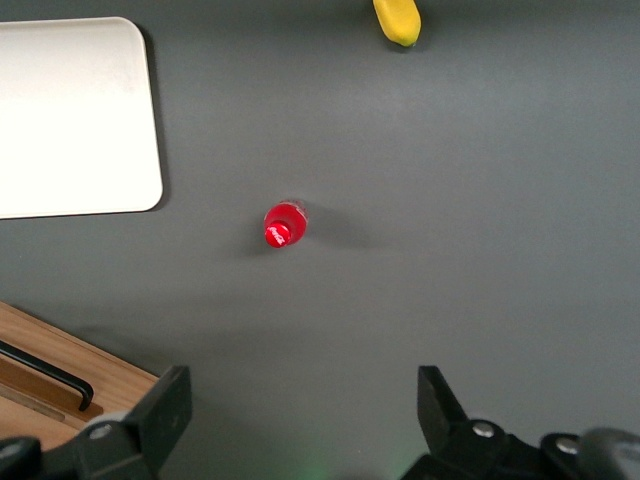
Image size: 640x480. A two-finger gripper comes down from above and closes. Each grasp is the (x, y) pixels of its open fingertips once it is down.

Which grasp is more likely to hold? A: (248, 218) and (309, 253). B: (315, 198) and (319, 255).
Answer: A

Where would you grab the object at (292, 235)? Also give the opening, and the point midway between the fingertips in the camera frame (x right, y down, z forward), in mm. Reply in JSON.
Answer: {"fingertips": [[247, 221], [316, 229]], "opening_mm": 77, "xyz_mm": [-48, -17, 437]}

